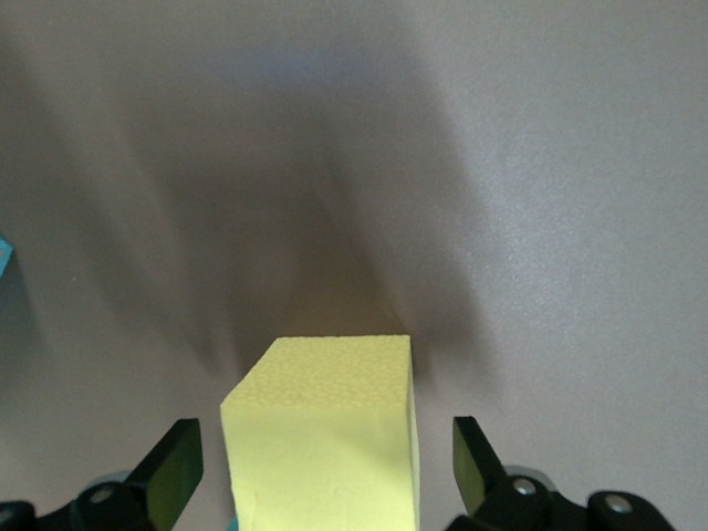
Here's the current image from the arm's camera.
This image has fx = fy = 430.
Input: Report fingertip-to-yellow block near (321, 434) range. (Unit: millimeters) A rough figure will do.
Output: 43
